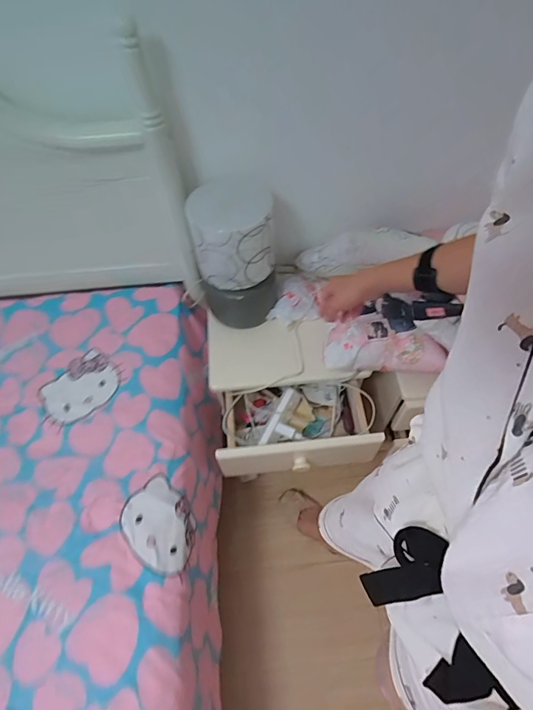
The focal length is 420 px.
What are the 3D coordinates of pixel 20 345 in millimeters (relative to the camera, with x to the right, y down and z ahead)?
(-649, -26, 1108)

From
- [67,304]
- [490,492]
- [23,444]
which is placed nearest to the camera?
[490,492]

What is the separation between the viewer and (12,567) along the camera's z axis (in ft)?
2.762

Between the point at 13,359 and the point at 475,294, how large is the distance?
113.7 centimetres

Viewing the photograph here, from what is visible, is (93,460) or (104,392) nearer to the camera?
(93,460)

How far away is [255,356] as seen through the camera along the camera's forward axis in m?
1.161

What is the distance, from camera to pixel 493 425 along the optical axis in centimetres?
28.5

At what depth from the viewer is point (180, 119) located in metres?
0.919

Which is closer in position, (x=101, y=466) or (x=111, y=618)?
(x=111, y=618)

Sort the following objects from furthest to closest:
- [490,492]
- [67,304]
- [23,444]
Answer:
1. [67,304]
2. [23,444]
3. [490,492]

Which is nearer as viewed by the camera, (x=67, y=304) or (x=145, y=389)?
(x=145, y=389)

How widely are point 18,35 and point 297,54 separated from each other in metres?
0.744

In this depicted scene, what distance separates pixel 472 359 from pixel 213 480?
1.018 metres

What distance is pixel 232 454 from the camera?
1.040m

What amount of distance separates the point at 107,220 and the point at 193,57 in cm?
52.8

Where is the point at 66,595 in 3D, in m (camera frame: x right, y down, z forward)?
(-0.387, 0.467, 0.815)

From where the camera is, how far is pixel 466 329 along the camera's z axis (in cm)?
28.8

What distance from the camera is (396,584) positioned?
16.26 inches

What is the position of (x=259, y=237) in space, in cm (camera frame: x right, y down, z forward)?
(-1.6, -27.1, 96.6)

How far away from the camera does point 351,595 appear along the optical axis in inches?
49.17

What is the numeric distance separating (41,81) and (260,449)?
0.856 meters

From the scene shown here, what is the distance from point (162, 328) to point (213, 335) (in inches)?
5.68

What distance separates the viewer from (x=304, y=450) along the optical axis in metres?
1.053
